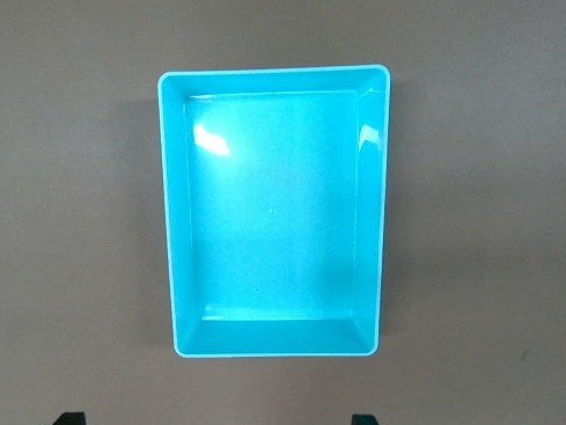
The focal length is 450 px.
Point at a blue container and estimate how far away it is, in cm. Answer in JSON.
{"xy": [274, 154], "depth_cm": 57.8}
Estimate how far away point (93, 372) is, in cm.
66.2
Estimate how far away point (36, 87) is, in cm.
56.8
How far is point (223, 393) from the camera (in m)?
0.662
